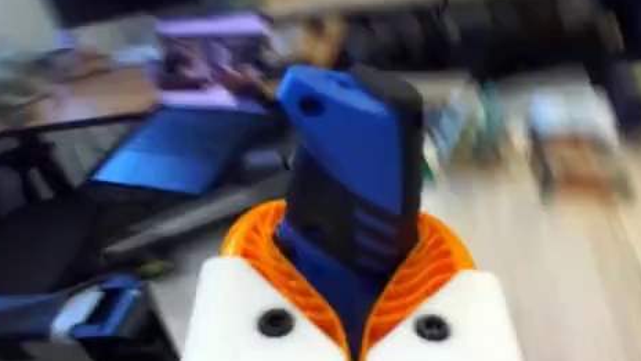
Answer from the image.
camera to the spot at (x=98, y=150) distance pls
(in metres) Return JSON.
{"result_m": 2.78}

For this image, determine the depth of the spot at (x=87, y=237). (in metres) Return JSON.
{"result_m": 1.60}

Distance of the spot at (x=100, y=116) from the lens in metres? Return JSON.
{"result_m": 1.59}

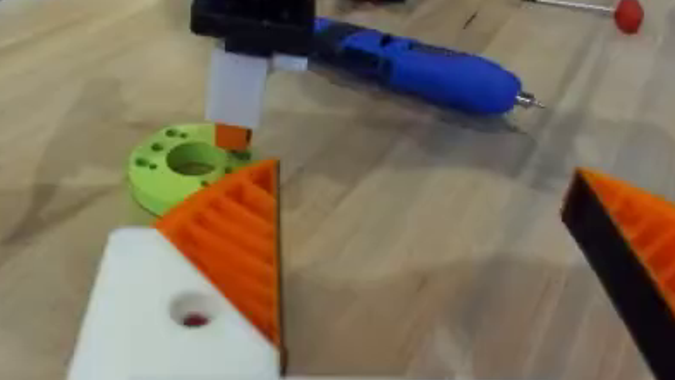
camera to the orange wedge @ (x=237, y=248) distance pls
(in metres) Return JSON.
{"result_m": 0.15}

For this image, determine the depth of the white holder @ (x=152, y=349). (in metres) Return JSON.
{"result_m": 0.12}

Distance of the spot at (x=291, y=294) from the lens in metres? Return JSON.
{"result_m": 0.37}

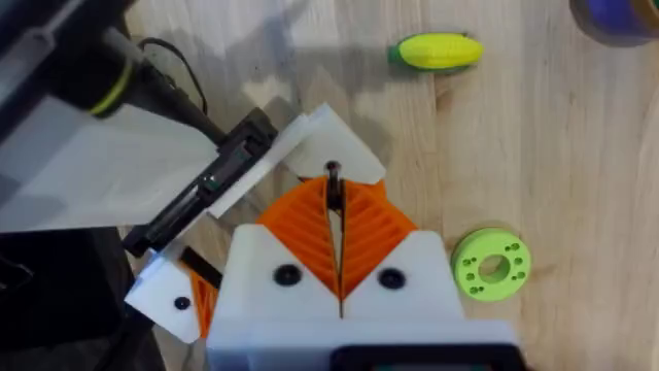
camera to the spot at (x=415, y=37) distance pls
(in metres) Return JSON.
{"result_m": 0.35}

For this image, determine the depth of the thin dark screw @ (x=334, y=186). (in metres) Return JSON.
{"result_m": 0.18}

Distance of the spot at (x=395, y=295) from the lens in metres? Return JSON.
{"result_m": 0.13}

